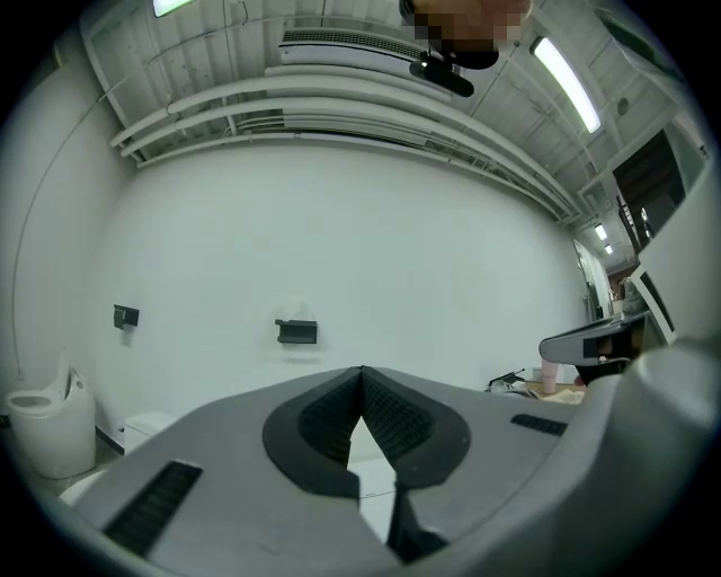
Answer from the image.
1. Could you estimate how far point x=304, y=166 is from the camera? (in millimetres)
1070 mm
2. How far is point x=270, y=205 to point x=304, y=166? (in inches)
17.2 in
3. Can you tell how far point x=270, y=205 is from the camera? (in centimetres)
92.4 cm
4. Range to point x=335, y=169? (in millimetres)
1101 mm
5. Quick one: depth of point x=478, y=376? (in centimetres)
82.2 cm
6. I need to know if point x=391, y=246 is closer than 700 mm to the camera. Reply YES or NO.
NO
